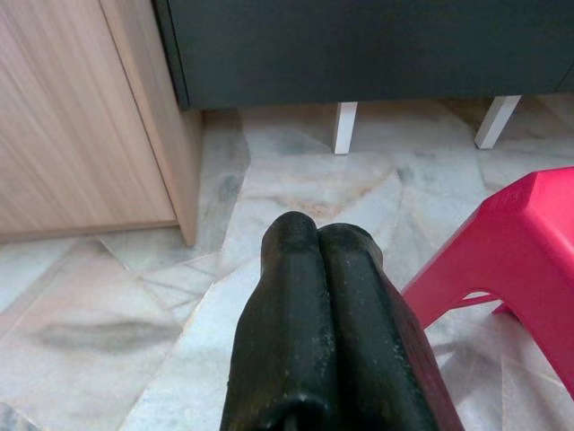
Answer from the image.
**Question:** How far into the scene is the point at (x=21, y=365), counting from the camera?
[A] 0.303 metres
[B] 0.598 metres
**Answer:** B

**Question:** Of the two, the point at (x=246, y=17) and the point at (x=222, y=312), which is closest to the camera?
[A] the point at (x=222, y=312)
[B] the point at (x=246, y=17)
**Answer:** B

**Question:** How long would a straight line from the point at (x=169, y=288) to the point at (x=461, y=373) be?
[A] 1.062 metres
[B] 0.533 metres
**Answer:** B

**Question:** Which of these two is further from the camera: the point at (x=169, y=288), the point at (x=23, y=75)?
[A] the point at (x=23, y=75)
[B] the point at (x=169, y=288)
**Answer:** B

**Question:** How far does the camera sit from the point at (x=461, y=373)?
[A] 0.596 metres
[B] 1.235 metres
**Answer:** A

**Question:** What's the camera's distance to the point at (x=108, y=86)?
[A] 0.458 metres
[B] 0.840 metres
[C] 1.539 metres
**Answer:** A

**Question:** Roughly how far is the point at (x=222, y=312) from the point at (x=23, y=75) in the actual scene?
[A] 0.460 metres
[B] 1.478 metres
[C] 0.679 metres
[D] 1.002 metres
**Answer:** A

